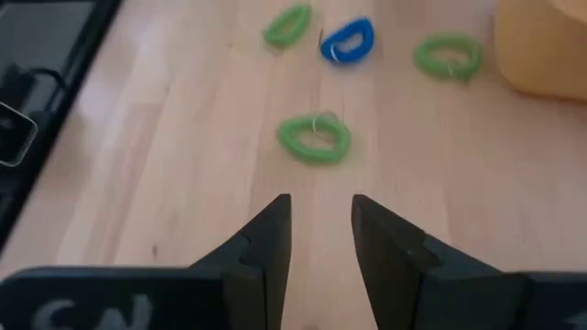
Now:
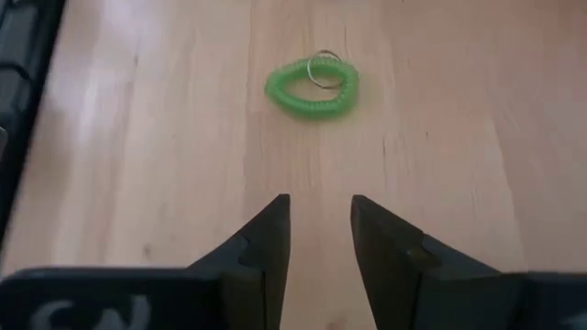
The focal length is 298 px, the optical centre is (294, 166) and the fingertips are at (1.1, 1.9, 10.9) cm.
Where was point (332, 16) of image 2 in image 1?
[335, 86]
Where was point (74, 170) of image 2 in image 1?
[94, 174]
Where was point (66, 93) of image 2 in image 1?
[95, 105]
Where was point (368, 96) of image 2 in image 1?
[356, 152]
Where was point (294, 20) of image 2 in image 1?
[306, 83]
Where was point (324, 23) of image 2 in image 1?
[328, 90]
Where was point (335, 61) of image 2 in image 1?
[334, 121]
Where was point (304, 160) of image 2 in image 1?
[301, 194]
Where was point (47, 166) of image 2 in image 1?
[67, 167]
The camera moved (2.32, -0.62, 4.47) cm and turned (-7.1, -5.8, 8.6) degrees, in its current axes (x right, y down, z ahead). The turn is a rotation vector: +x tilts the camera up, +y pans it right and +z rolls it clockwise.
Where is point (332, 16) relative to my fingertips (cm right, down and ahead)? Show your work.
In image 1: (335, 86)
Lens distortion: small
Without the rotation = (335, 86) rotated by (7.1, 5.8, -8.6) degrees = (353, 35)
Shift in x = 353 − 332 = 21 px
Pixels from centre = 353 − 294 = 59 px
Depth = (focal length × move right − pixels from centre × move ahead) / shift = (298 × 2.32 − 59 × 4.47) / 21 = (691.36 − 263.73) / 21 = 427.63 / 21 = 20.4 cm
Right of the camera = (x − centre x) × depth / focal length = (332 − 294) × 20.4 / 298 = 2.6 cm
Down from the camera = (y − centre y) × depth / focal length = (16 − 166) × 20.4 / 298 = -10.3 cm
From the fingertips = (right, down, depth) − fingertips = (2.6, -10.3, 20.4) − (1.1, 1.9, 10.9) = (1.5, -12.2, 9.5) cm
If I closed now, would that point be between the fingertips? no
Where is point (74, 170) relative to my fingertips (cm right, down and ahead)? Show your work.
In image 1: (94, 174)
Lens distortion: small
Without the rotation = (94, 174) rotated by (7.1, 5.8, -8.6) degrees = (136, 164)
Shift in x = 136 − 74 = 62 px
Pixels from centre = 136 − 294 = -158 px
Depth = (focal length × move right − pixels from centre × move ahead) / shift = (298 × 2.32 − (-158) × 4.47) / 62 = (691.36 − (-706.26)) / 62 = 1397.62 / 62 = 22.5 cm
Right of the camera = (x − centre x) × depth / focal length = (74 − 294) × 22.5 / 298 = -16.6 cm
Down from the camera = (y − centre y) × depth / focal length = (170 − 166) × 22.5 / 298 = 0.3 cm
From the fingertips = (right, down, depth) − fingertips = (-16.6, 0.3, 22.5) − (1.1, 1.9, 10.9) = (-17.7, -1.6, 11.6) cm
If I closed now, would that point be between the fingertips? no
